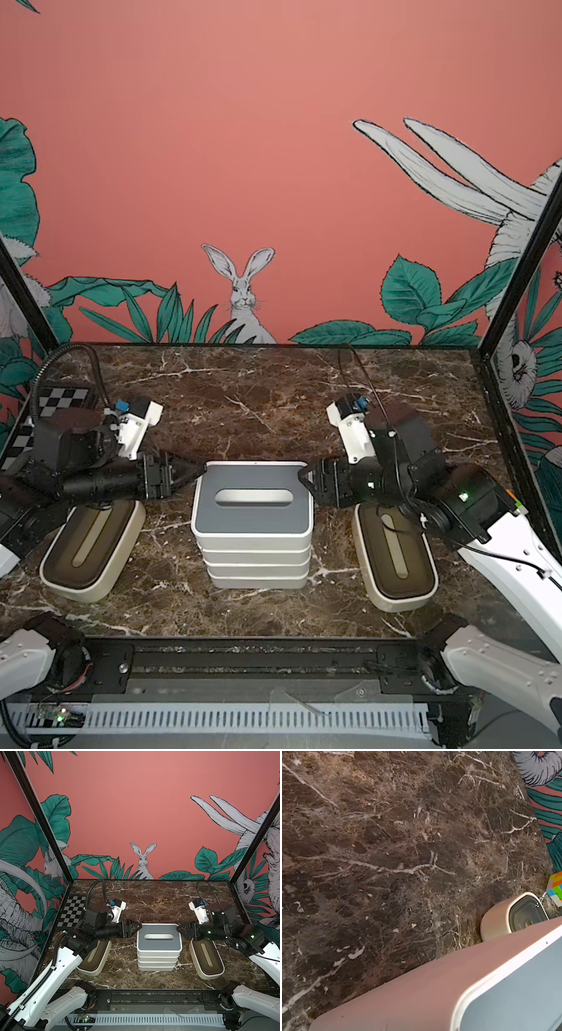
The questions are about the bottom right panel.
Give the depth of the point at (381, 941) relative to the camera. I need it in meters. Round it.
0.36
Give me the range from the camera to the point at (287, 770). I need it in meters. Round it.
0.38
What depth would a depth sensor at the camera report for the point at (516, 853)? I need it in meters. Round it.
0.59
